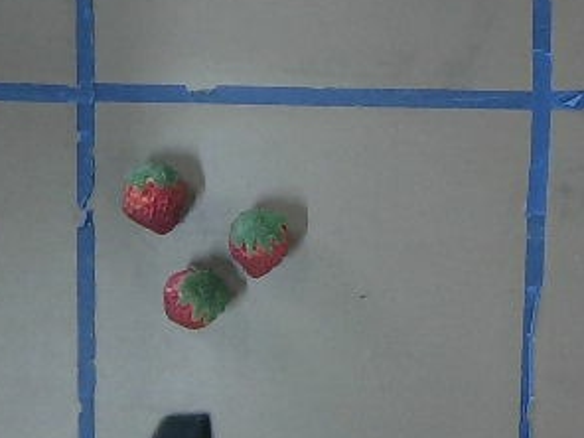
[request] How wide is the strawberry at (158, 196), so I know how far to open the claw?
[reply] 3.3 cm.
